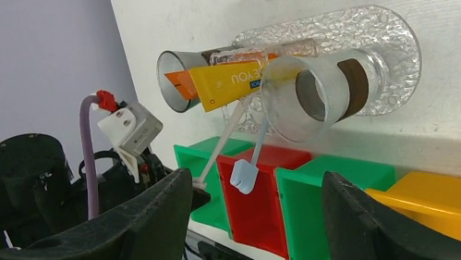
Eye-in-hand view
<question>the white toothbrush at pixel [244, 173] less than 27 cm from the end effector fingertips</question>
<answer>yep</answer>
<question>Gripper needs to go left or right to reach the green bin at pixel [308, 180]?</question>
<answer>right</answer>
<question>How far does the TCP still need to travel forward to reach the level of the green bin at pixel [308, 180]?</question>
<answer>~13.3 cm</answer>
